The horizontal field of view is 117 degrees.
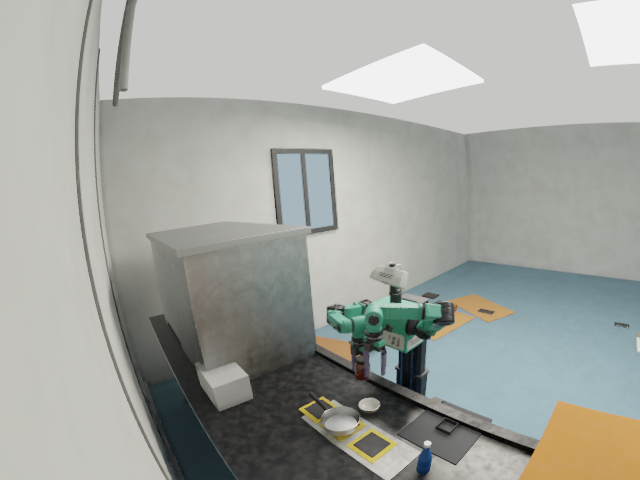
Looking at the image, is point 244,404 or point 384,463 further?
point 244,404

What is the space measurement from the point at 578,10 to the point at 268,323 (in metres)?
2.802

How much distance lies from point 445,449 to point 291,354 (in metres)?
1.070

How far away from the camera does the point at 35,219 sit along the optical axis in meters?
0.254

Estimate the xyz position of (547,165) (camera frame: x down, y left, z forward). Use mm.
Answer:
(-1593, -4863, 5309)

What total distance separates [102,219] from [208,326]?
1.459 meters

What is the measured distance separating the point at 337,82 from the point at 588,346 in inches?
167.46

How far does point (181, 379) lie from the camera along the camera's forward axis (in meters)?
1.619

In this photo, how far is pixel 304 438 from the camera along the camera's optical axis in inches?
45.21

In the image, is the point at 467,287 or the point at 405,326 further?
the point at 467,287

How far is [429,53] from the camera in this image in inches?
87.14

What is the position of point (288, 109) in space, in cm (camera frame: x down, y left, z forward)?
(-170.0, 41.0, 381.1)

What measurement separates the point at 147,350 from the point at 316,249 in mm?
2529

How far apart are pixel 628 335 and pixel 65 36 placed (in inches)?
206.41

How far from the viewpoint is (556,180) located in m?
5.206

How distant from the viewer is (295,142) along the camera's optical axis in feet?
12.869

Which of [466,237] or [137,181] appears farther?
[466,237]

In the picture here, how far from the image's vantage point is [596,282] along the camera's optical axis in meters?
4.383

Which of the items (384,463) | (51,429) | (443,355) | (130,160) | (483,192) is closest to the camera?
(51,429)

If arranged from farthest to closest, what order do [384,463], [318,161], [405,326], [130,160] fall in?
[318,161] → [130,160] → [405,326] → [384,463]

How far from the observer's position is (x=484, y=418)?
1.085m

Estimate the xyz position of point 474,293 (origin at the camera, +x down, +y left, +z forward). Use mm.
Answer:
(951, -2745, 5028)

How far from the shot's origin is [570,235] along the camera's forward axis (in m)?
5.125
